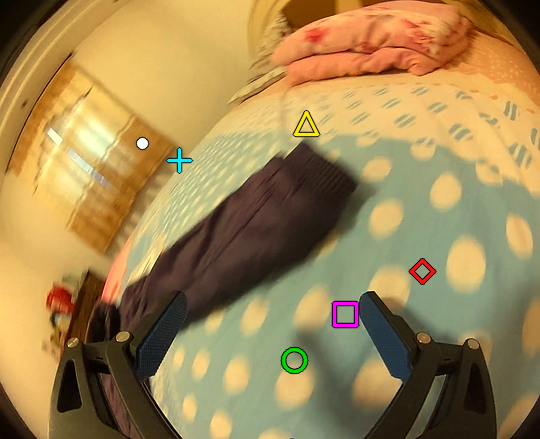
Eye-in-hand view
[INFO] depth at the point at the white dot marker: 1.49 m
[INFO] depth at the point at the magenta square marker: 0.12 m
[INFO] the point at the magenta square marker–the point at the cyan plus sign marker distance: 2.01 m
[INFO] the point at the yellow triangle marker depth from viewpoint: 0.31 m
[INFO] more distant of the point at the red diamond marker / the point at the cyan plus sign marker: The point at the cyan plus sign marker
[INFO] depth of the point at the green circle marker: 0.13 m
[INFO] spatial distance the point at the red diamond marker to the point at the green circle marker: 0.11 m
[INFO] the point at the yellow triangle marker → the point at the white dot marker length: 1.82 m
